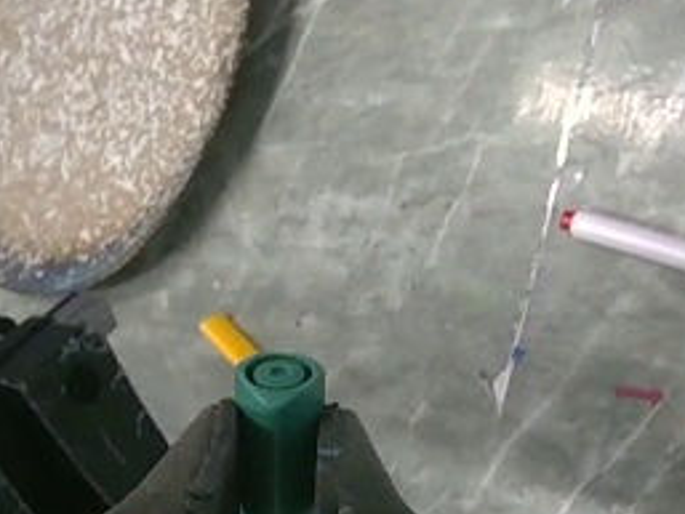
Prompt: how far past pixel <187, 491> is pixel <278, 339>, depth-wise
Report lengths in millimetres.
Response: 323 mm.

Prompt: Is the camera closer to pixel <371, 62> than to pixel <310, 494>? Reply YES or NO.
Response: NO.

Prompt: What depth does the camera see pixel <38, 83> at, in millimetres?
Response: 541 mm.

Prompt: Judging by depth only, is pixel <329, 113> nearer to the viewer than pixel <558, 89>? Reply YES or NO.
Response: NO.

